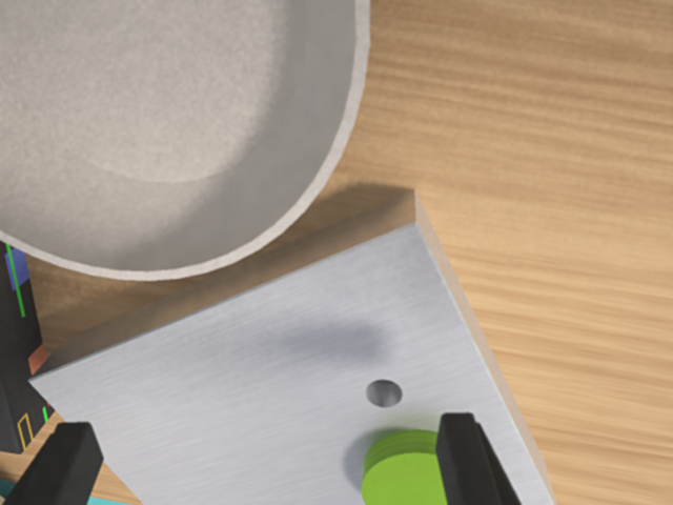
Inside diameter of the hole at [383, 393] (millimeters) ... 9 millimeters
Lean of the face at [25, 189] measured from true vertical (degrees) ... 28°
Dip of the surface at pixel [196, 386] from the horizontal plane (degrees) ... 0°
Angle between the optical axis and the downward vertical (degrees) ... 29°
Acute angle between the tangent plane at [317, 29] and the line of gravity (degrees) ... 51°
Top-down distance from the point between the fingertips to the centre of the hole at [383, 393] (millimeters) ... 26 millimeters
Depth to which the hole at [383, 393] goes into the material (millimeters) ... 8 millimeters
